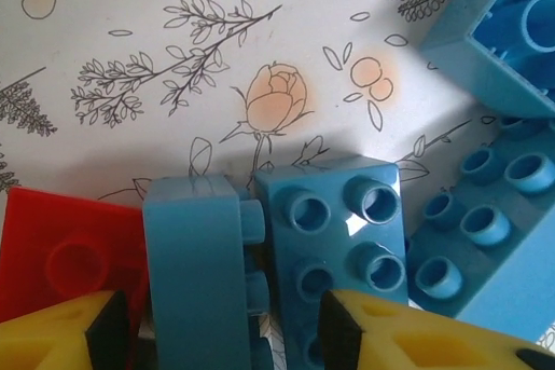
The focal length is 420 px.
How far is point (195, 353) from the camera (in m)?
0.09
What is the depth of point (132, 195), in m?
0.11
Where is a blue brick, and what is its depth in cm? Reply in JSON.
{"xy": [482, 263], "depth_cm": 9.4}
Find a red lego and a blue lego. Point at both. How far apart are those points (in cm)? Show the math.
Red lego: at (69, 247), depth: about 8.8 cm
Blue lego: at (333, 211), depth: about 9.8 cm
Offset across the image: about 5.9 cm
Depth offset = 9.8 - 8.8 = 1.0 cm
Distance = sqrt(offset across the image^2 + depth offset^2) = sqrt(5.9^2 + 1.0^2) = 6.0 cm
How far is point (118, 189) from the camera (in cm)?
11.1
